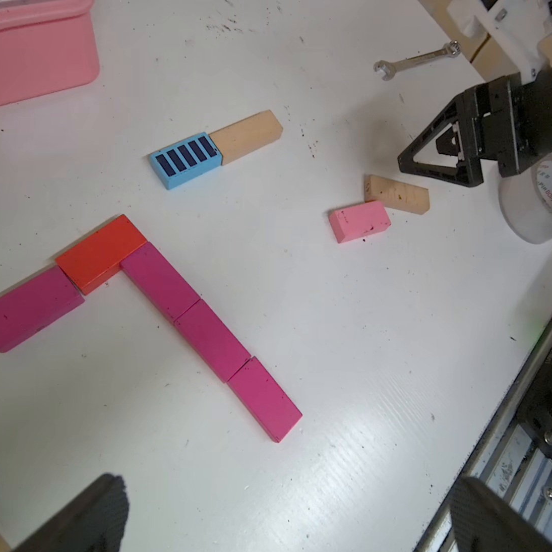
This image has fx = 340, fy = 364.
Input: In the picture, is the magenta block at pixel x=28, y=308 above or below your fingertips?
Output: The magenta block at pixel x=28, y=308 appears above the fingertips in the picture.
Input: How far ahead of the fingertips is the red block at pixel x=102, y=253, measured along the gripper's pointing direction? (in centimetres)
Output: About 18.1 cm, forward only.
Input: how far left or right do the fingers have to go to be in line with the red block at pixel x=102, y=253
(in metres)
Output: Approximately 0.143 m left.
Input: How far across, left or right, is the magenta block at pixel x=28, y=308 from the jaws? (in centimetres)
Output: Around 18.0 cm left.
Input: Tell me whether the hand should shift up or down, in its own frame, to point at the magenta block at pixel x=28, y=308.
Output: Move the gripper down.
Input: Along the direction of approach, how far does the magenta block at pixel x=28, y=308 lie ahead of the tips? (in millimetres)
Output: Around 143 mm to go.
